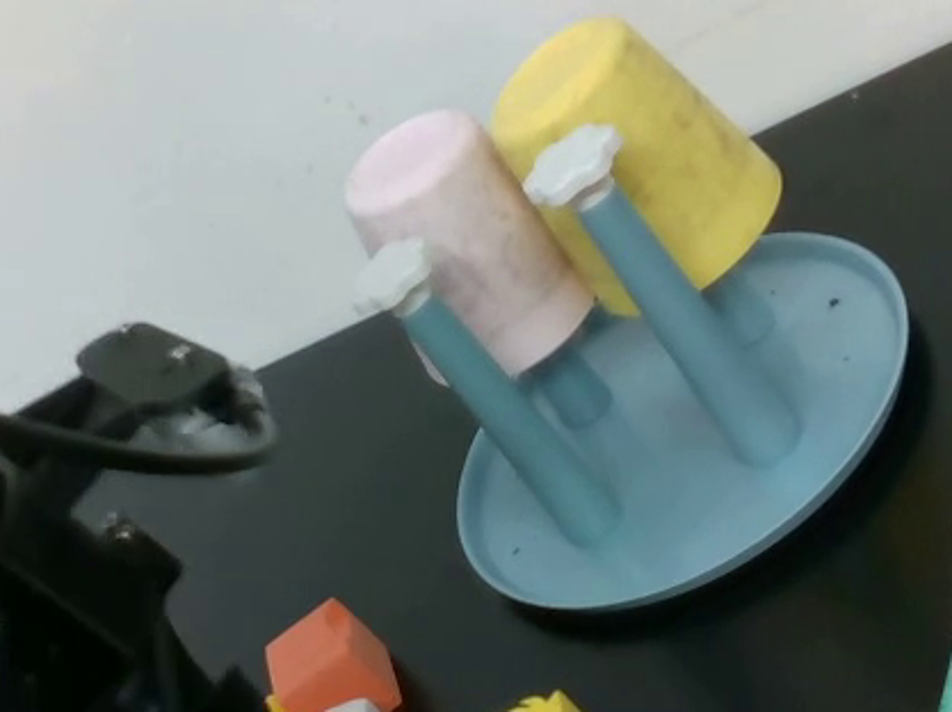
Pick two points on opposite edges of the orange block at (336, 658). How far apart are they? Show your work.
True span ~ 4.5 cm
Edges: (268, 667), (386, 652)
Apparent span = sqrt((386 - 268)**2 + (667 - 652)**2) = 119 px
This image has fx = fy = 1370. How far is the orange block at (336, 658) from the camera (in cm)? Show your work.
Depth = focal length * true span / apparent span = 1370 * 4.5 / 119 = 51.8 cm
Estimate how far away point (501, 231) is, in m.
0.461
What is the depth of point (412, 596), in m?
0.553
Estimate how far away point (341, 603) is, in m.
0.581
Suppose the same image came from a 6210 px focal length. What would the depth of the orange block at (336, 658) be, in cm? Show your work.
Depth = focal length * true span / apparent span = 6210 * 4.5 / 119 = 234.8 cm
